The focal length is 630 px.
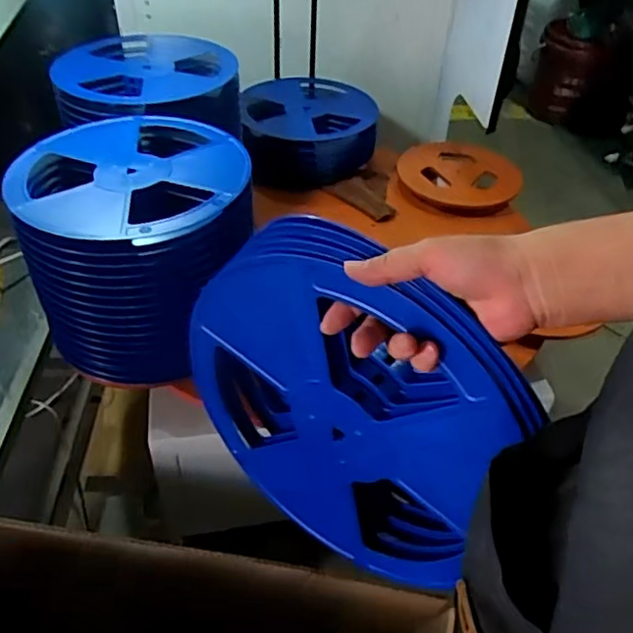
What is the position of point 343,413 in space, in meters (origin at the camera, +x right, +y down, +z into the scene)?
(0.022, 0.077, 0.498)

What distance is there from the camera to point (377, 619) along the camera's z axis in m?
0.781

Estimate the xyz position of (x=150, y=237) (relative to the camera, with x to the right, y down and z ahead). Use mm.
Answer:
(-203, -96, 768)

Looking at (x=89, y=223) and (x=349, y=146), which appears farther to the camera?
(x=349, y=146)

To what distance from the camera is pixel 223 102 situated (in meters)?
1.130

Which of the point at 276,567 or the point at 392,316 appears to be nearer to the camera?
the point at 392,316

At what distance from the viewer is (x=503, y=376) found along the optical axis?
397 millimetres

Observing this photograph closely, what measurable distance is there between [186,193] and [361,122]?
62.5 cm

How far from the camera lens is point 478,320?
1.306 feet

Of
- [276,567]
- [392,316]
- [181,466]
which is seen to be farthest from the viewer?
[181,466]

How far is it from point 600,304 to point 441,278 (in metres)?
0.095

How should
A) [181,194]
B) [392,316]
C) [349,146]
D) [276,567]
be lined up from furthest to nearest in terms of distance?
[349,146] → [181,194] → [276,567] → [392,316]

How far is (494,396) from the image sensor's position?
1.318 ft

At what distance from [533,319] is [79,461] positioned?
3.927ft

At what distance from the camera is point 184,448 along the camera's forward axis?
1029 millimetres

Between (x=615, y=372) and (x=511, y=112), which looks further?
(x=511, y=112)

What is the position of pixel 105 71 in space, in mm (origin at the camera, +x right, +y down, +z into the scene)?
(-381, -443, 1131)

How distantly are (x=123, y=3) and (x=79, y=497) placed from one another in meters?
1.109

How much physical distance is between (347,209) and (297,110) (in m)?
0.299

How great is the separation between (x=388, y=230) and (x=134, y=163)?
57.7 centimetres

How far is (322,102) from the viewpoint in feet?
4.709

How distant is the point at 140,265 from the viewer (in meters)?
0.781

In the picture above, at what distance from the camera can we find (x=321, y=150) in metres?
1.355
